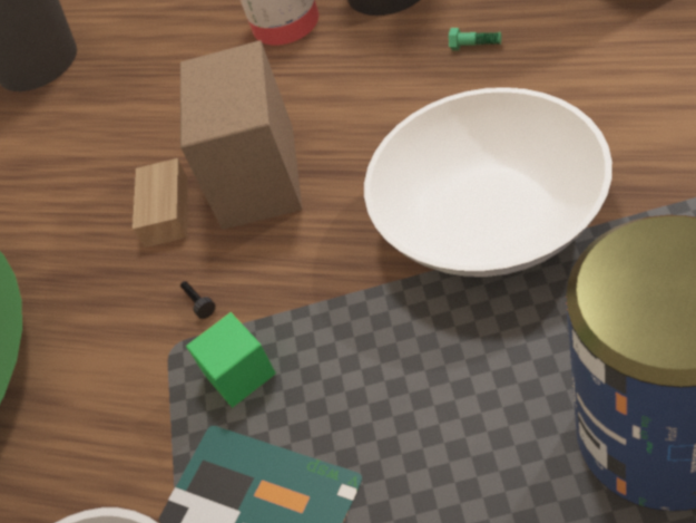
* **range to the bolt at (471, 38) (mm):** 595
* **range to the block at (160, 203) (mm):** 553
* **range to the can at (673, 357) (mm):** 317
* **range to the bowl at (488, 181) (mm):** 525
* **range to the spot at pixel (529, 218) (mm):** 503
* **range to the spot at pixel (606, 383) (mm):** 335
